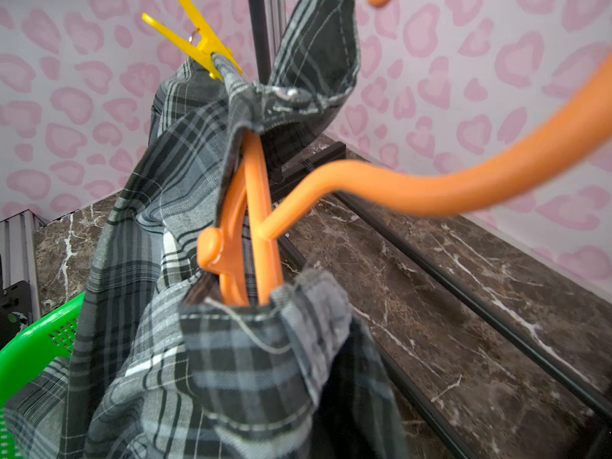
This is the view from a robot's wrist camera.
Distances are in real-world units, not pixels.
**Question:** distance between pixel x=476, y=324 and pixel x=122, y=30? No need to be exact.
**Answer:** 82 centimetres

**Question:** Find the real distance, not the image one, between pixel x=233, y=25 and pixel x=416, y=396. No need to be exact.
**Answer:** 80 centimetres

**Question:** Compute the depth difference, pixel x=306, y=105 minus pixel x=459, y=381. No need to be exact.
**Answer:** -26 centimetres

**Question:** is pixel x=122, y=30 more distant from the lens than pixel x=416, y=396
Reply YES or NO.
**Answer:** YES

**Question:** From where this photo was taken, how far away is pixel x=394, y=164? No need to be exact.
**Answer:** 64 centimetres

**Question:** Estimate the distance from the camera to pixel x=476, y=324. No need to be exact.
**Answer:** 40 centimetres

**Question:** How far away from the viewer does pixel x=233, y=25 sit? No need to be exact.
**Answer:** 63 centimetres

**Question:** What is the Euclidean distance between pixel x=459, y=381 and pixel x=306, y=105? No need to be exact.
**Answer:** 40 centimetres

